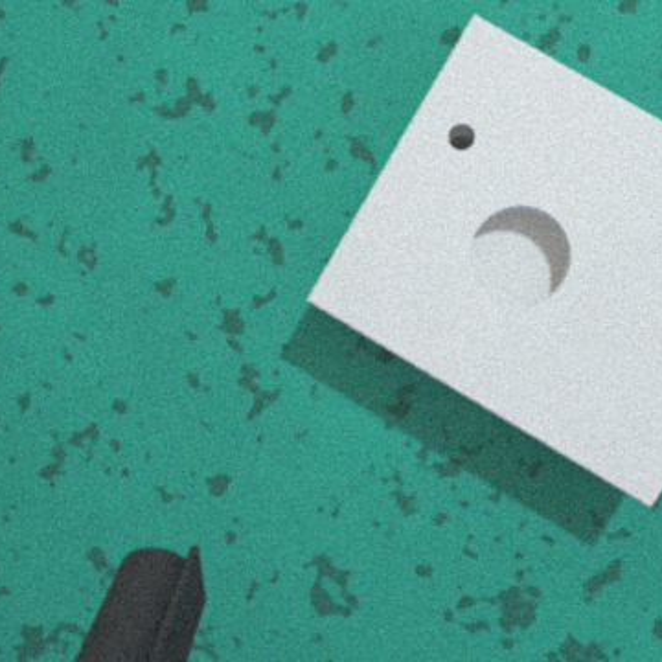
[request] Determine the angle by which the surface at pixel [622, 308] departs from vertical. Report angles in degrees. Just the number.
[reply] 90
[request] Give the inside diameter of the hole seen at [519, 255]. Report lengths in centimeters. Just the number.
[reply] 2.6
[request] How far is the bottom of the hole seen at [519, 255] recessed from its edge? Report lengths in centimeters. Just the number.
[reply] 0.9
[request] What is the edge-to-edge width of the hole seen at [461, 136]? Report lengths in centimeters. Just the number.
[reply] 0.7
